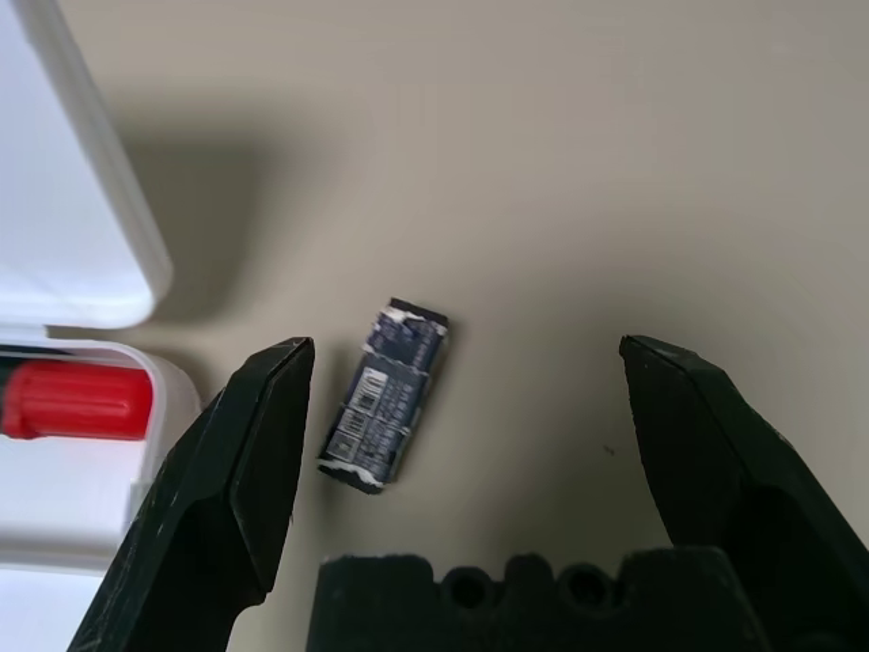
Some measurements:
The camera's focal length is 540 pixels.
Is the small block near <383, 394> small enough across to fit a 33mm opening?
yep
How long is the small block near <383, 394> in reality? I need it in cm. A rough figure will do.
approx. 4cm
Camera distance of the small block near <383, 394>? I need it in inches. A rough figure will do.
approx. 5in
